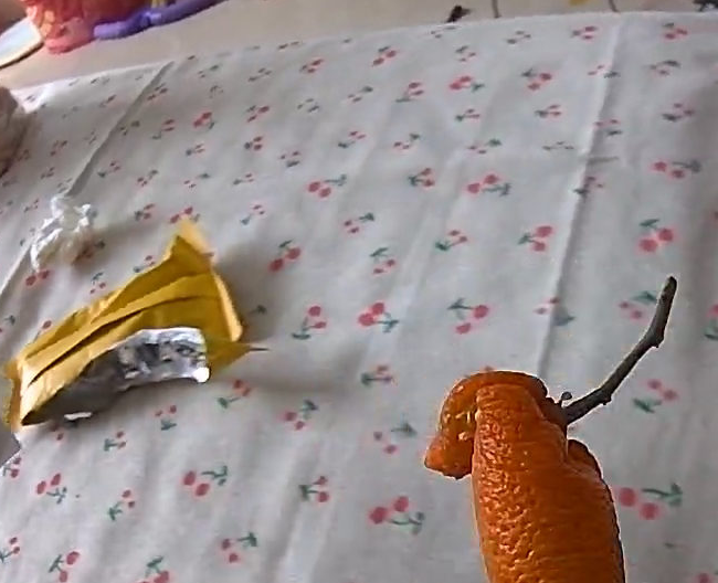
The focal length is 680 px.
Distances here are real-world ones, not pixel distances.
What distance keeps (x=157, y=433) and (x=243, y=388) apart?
0.040m

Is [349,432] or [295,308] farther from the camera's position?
[295,308]

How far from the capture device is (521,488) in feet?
0.346

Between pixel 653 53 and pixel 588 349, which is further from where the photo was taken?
pixel 653 53

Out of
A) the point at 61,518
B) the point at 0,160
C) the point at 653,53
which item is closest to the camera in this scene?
the point at 61,518

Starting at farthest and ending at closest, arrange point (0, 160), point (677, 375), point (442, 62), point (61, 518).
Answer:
point (0, 160) > point (442, 62) > point (61, 518) > point (677, 375)

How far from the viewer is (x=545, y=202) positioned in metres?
0.306

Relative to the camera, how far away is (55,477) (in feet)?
1.001

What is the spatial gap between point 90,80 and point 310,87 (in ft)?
0.766

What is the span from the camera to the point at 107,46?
1.461 meters

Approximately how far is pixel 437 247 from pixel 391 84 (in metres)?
0.134

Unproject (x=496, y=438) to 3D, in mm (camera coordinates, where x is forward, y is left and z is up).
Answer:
(114, -20, -22)

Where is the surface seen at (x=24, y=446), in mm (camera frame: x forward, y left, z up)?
(326, 152, -62)

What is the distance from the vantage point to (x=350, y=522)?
24.0cm

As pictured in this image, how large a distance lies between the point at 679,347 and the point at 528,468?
0.155 metres

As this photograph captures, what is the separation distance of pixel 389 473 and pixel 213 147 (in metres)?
0.245

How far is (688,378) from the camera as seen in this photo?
0.232 metres

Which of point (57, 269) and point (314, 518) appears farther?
point (57, 269)

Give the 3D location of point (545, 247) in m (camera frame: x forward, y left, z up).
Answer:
(0.289, -0.069, 0.017)

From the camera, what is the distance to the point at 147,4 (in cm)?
143.9

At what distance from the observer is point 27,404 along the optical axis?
31.4cm

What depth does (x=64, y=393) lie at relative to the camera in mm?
312

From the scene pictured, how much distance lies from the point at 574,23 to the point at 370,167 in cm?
13.7
